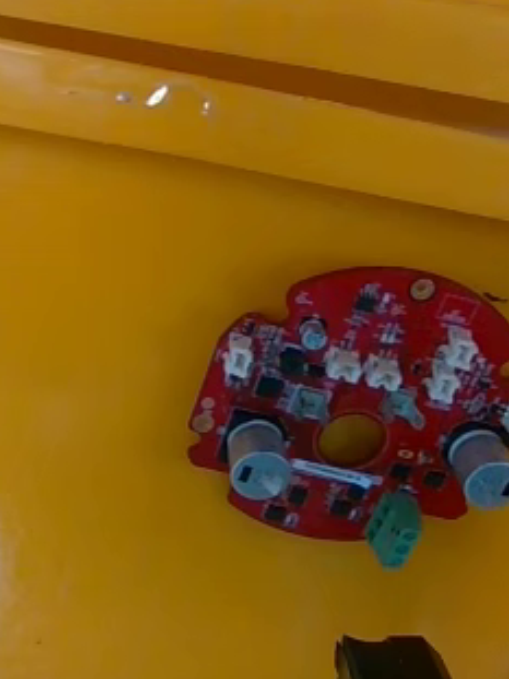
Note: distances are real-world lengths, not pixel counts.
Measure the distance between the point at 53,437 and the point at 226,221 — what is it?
80mm

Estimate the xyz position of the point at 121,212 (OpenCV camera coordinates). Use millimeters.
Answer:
(-35, -33, 223)

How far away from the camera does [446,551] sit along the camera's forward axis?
0.919 ft

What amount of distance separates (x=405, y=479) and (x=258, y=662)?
0.266 feet

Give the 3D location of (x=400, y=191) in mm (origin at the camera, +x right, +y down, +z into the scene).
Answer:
(27, -28, 165)

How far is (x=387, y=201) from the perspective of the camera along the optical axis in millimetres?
233

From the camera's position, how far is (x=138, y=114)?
0.500ft

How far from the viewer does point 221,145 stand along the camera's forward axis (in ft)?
0.514

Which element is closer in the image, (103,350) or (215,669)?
(103,350)

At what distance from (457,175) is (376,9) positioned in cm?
5.2

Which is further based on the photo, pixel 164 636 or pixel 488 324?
pixel 164 636

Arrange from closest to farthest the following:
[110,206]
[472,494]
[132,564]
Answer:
1. [110,206]
2. [472,494]
3. [132,564]

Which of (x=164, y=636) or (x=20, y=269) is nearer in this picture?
(x=20, y=269)

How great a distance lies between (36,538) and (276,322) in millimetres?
100

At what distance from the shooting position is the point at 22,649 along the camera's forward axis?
27.2cm

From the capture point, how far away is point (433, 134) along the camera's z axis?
162 millimetres

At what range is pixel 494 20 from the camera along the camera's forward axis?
0.204 m

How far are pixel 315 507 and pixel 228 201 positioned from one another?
0.096 metres

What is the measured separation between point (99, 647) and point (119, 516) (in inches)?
1.92

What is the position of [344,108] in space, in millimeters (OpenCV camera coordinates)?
(17, -43, 159)

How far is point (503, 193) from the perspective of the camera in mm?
168

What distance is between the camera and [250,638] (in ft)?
0.928

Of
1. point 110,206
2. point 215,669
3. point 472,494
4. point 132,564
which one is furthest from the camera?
point 215,669
